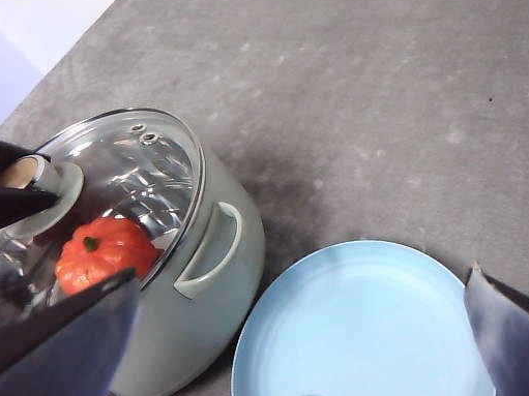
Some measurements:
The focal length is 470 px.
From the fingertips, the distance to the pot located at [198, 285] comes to 206 millimetres.
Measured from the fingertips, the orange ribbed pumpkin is 309 millimetres away.
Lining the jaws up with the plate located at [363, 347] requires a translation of 48 millimetres right and 180 millimetres down.
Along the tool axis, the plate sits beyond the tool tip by 186 millimetres.
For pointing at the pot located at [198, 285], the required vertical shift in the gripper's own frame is down.
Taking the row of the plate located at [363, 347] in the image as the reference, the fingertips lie above it.
